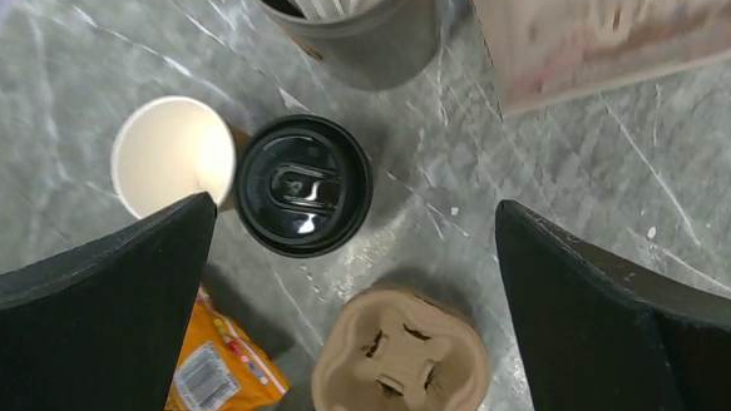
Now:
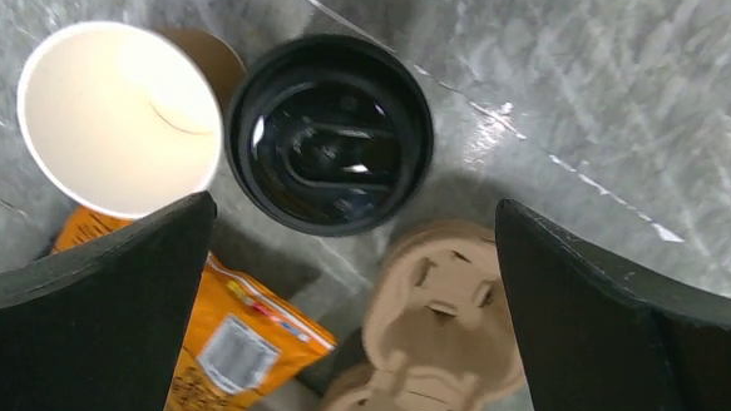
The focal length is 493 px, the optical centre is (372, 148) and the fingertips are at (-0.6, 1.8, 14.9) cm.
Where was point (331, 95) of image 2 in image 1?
[302, 146]
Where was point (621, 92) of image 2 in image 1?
[545, 205]
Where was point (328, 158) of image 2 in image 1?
[295, 190]
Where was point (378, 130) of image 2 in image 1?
[328, 172]
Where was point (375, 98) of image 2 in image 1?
[329, 149]
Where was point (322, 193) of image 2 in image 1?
[287, 213]
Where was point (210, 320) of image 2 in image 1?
[193, 342]
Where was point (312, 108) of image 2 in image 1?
[290, 153]
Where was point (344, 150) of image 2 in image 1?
[305, 185]
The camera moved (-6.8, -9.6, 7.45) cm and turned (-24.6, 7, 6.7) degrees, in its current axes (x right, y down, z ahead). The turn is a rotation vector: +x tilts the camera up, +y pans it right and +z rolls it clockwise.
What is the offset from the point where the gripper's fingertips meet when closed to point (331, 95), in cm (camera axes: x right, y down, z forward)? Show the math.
In image 1: (302, 146)
Lens distortion: small
Without the rotation = (302, 146) rotated by (24.6, -7, -6.7) degrees = (215, -69)
Shift in y = -69 - 95 = -164 px
Pixels from centre = -69 - 148 = -217 px
Depth = (focal length * move down - pixels from centre * move ahead) / shift = (493 * (-9.6) - (-217) * 7.45) / (-164) = (-4732.8 - (-1616.65)) / (-164) = -3116.15 / (-164) = 19.0 cm
Right of the camera = (x - centre x) * depth / focal length = (331 - 372) * 19.0 / 493 = -1.6 cm
Down from the camera = (y - centre y) * depth / focal length = (95 - 148) * 19.0 / 493 = -2.0 cm
From the fingertips = (right, down, depth) - fingertips = (-1.6, -2.0, 19.0) - (-0.6, 1.8, 14.9) = (-1.0, -3.8, 4.1) cm
Between the fingers? no
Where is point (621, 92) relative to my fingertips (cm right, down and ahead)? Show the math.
In image 1: (545, 205)
Lens distortion: small
Without the rotation = (545, 205) rotated by (24.6, -7, -6.7) degrees = (479, -28)
Shift in x = 479 - 621 = -142 px
Pixels from centre = 479 - 372 = 107 px
Depth = (focal length * move right - pixels from centre * move ahead) / shift = (493 * (-6.8) - 107 * 7.45) / (-142) = (-3352.4 - 797.15) / (-142) = -4149.55 / (-142) = 29.2 cm
Right of the camera ≈ 14.9 cm
Down from the camera ≈ -3.4 cm
From the fingertips = (right, down, depth) - fingertips = (14.9, -3.4, 29.2) - (-0.6, 1.8, 14.9) = (15.5, -5.2, 14.3) cm
Between the fingers? no
